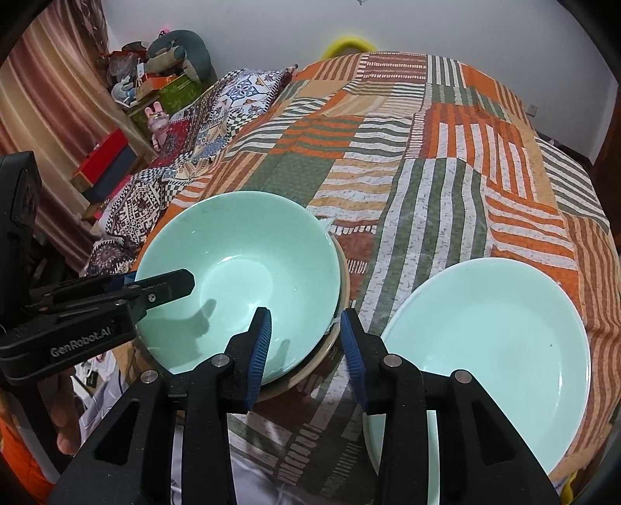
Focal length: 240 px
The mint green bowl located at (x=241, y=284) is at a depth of 18.0 cm.
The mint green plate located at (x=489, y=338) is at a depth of 12.8 cm.
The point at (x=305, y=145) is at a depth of 31.2 cm.
